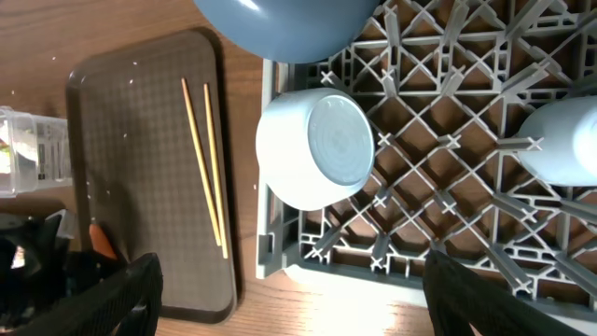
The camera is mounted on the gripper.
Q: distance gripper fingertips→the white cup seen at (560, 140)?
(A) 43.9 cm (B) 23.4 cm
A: (B)
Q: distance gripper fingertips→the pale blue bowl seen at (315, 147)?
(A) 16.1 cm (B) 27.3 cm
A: (A)
